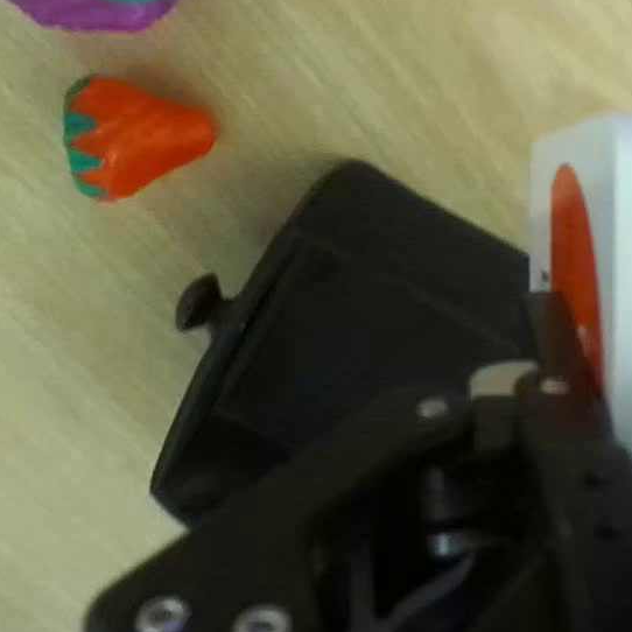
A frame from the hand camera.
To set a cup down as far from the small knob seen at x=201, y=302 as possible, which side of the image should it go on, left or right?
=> right
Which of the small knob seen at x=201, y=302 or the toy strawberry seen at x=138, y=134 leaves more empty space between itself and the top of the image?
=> the small knob
